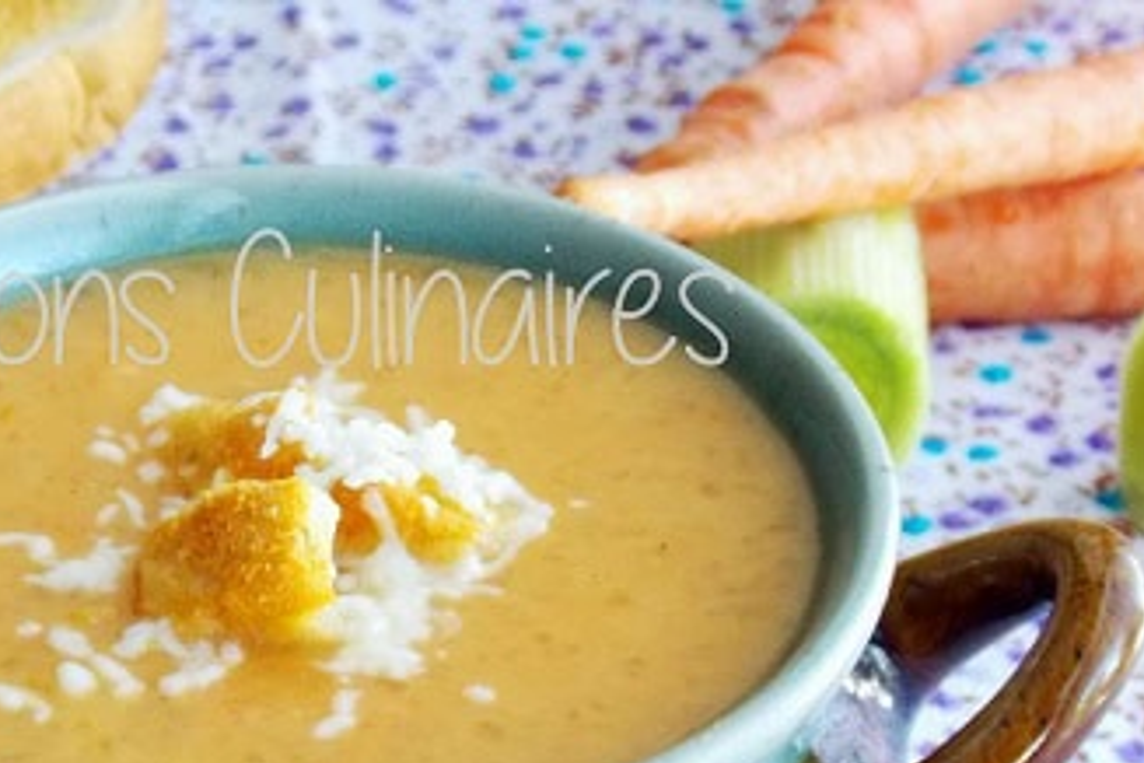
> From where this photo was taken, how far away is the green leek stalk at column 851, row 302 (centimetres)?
54.9
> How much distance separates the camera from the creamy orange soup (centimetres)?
36.2
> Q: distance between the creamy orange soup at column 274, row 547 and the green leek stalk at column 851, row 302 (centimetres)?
20.8
